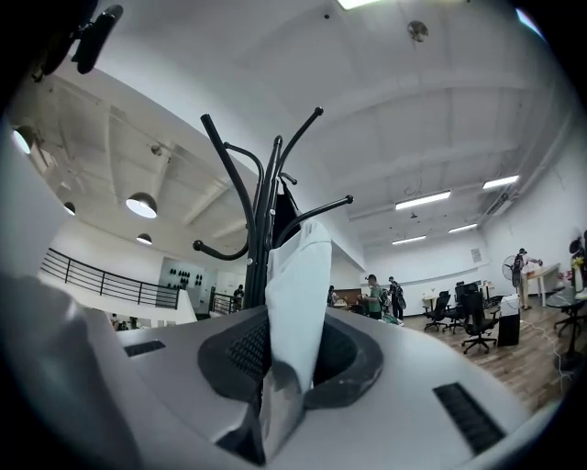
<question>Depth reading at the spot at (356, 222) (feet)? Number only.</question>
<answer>13.7</answer>
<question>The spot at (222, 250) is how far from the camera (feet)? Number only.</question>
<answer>20.3</answer>
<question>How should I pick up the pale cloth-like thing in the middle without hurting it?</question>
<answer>Pinch it gently and lift slowly.</answer>
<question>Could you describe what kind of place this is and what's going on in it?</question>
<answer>It's a bright, open indoor space with white walls, a high white ceiling and what looks like a wooden floor. A dark stand with curved arms rises in the foreground, while office chairs and tables fill the right side. A few people are standing in the background.</answer>
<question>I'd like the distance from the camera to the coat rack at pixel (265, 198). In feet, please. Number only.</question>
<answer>0.9</answer>
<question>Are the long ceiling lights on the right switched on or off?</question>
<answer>They're on.</answer>
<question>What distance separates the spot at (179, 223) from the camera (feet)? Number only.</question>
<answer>15.6</answer>
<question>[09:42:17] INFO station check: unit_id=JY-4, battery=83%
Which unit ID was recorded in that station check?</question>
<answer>The recorded unit ID was JY-4.</answer>
